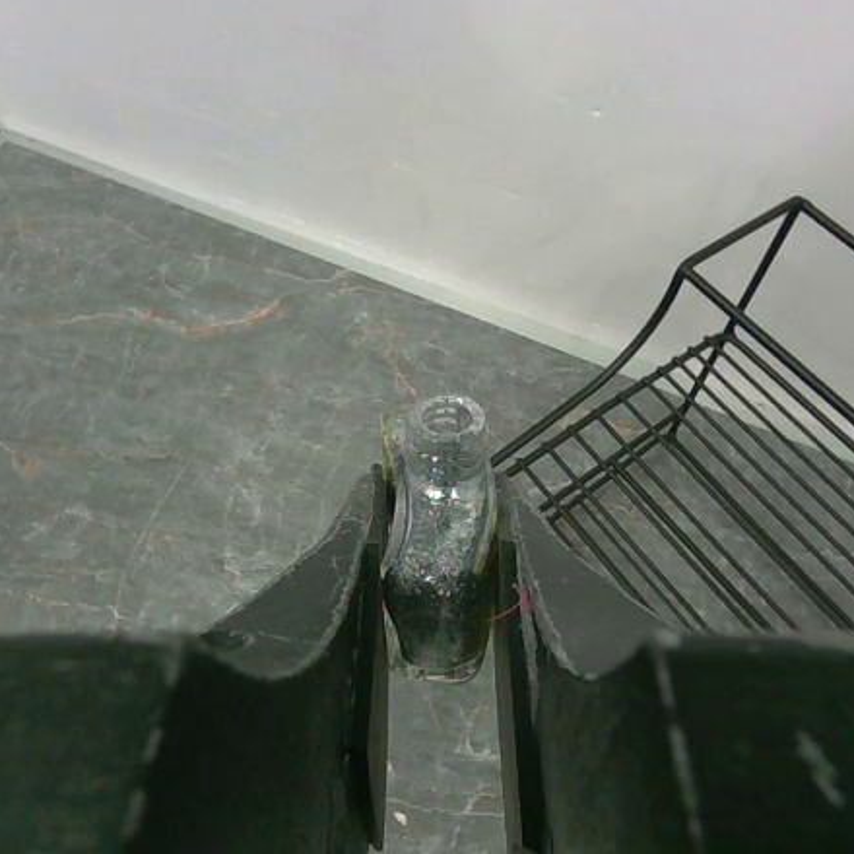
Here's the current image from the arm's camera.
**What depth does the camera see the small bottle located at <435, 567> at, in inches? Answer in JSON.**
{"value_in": 4.3}

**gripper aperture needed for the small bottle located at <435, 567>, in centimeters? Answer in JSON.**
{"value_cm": 1.6}

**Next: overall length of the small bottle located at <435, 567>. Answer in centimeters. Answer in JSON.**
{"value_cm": 4.3}

